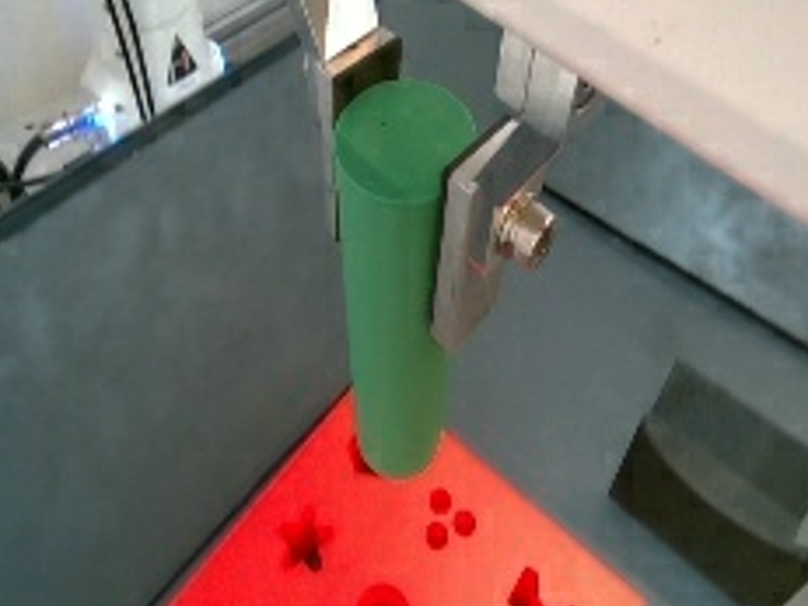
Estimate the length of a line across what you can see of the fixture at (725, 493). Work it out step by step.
Real span: about 11.4 cm
Endpoints: (678, 552), (780, 427)
Span in the image = sqrt((780 - 678)^2 + (552 - 427)^2) = 161 px
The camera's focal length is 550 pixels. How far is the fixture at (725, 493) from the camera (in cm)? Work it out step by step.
Distance = focal length * real span / span in the image = 550 * 11.4 / 161 = 38.9 cm
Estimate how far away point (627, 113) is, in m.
0.578
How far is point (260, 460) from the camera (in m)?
0.439
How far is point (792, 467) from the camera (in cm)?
41.4
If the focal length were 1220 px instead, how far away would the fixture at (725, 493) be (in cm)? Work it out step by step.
Distance = focal length * real span / span in the image = 1220 * 11.4 / 161 = 86.4 cm
